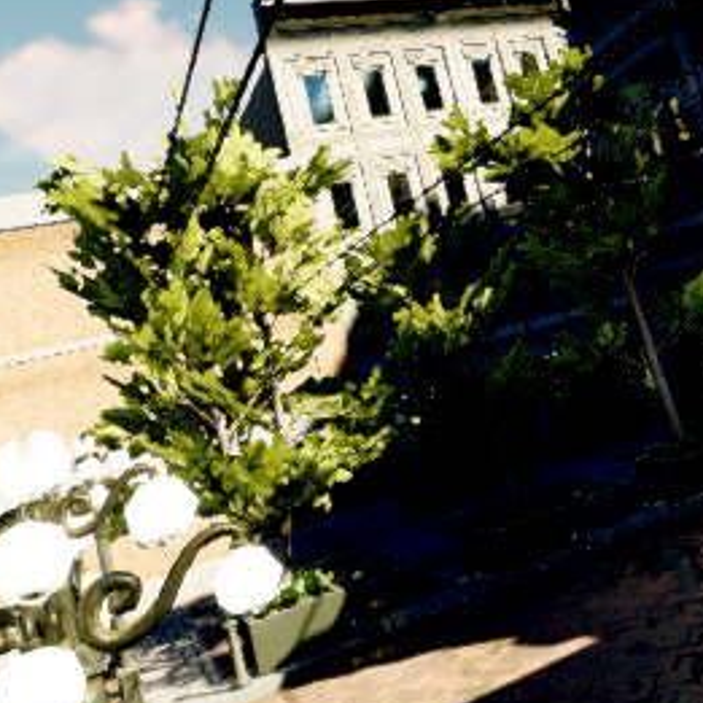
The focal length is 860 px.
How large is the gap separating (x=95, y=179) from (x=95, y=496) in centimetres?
489

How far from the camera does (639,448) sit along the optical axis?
21.2 metres

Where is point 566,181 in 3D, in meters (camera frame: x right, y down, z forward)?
(3.86, -3.05, 14.69)

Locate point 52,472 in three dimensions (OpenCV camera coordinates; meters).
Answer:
(-1.02, 0.39, 3.41)

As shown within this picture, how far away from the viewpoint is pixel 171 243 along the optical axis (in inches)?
478

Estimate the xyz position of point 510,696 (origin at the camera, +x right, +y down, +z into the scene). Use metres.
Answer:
(1.79, 3.63, 9.74)

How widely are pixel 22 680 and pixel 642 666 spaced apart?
317 inches

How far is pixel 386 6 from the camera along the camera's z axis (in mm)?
22918

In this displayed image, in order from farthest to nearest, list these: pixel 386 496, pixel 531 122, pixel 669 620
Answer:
pixel 386 496, pixel 531 122, pixel 669 620

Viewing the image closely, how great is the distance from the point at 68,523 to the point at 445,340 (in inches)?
411

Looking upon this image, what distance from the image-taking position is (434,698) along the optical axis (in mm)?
10373

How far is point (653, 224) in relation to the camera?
1357 cm

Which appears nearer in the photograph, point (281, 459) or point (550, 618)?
point (550, 618)

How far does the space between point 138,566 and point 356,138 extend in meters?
11.3

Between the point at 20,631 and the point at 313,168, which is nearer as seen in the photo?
the point at 20,631

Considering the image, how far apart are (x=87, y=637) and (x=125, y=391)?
8.64 meters

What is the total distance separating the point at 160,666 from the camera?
14.9m

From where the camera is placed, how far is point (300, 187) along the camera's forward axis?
12.5m

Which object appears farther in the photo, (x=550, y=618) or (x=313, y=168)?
(x=313, y=168)

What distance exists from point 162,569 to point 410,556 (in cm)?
581

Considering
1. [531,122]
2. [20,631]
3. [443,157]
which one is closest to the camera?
[20,631]

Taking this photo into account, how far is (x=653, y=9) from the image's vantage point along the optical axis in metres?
17.2

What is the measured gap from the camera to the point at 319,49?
74.5 ft
